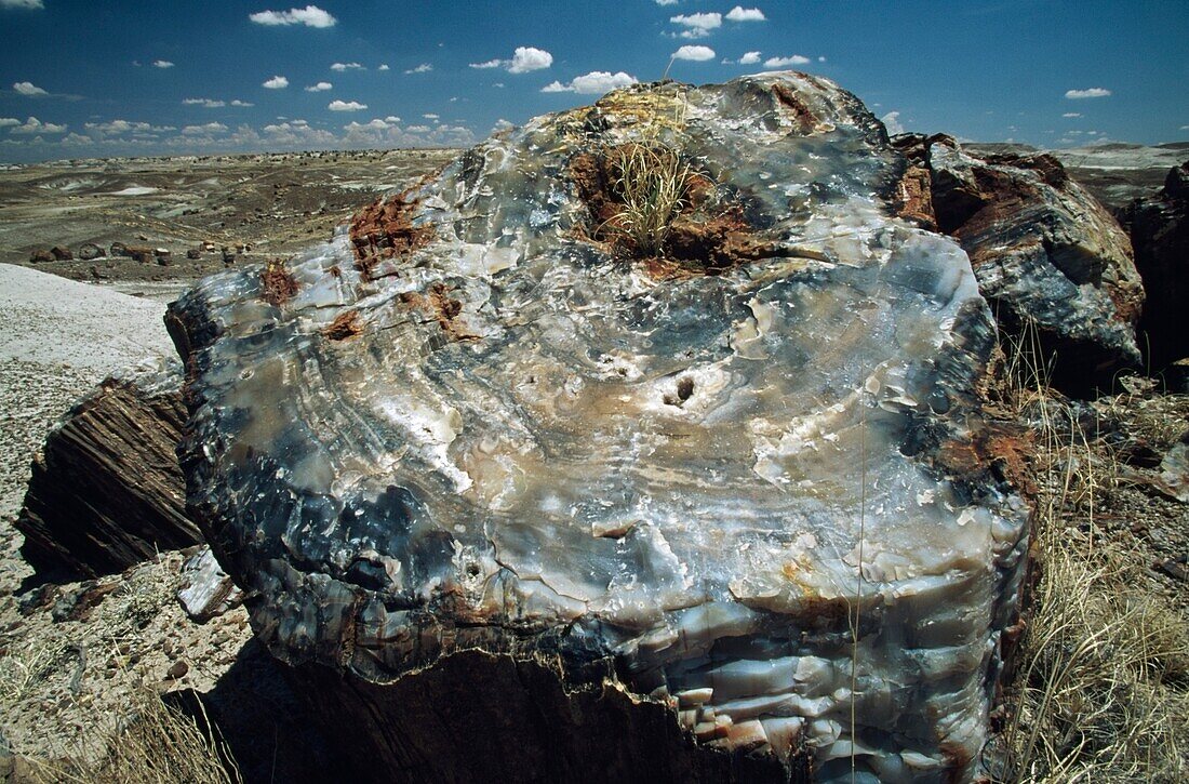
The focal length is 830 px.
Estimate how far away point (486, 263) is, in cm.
135.5
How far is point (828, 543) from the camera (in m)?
0.93
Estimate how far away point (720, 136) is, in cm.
155.4
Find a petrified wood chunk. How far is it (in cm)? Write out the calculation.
Position in the image: (1038, 253)
Edges: (919, 134), (1136, 366)
Apparent size = sqrt((1136 - 919)^2 + (366 - 134)^2) = 318 px
True size ≈ 67.5 cm
Distance from the camera = focal length * true size / apparent size = 830 * 67.5 / 318 = 176.2 cm
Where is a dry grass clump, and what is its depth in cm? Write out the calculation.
Position in the image: (646, 195)
Edges: (638, 254), (655, 143)
Apparent size = sqrt((655 - 638)^2 + (254 - 143)^2) = 112 px
True size ≈ 20.0 cm
Distance from the camera = focal length * true size / apparent size = 830 * 20.0 / 112 = 148.2 cm
